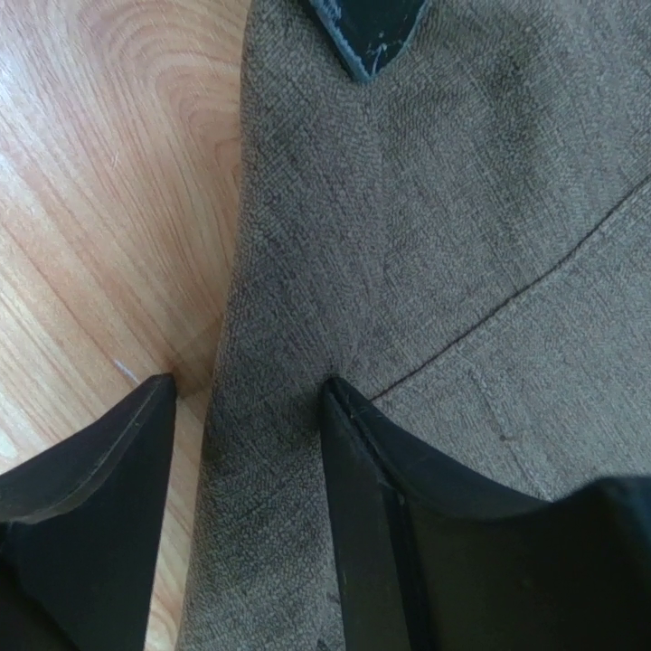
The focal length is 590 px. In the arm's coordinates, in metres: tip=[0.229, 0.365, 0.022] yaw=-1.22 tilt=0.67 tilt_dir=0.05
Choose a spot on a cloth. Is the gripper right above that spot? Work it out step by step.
Cloth: at (537, 229)
Spot straight below the gripper: (244, 390)
Error right in the image ≈ 0.083 m
Error up in the image ≈ 0.039 m
Image right, in the arm's axes = (cos(yaw), sin(yaw)) = (cos(-1.22), sin(-1.22)) = (0.344, -0.939)
Image up, in the arm's axes = (-sin(yaw), cos(yaw)) = (0.939, 0.344)
Move = error right × image right + error up × image up = 0.083 × (0.344, -0.939) + 0.039 × (0.939, 0.344) = (0.065, -0.065) m
New position = tip + move = (0.229, 0.365) + (0.065, -0.065) = (0.294, 0.300) m
Distance to move = √(0.065² + (-0.065)²) = 0.092 m
Lined up (within 0.02 m)? 0.092 ≥ 0.02, so no
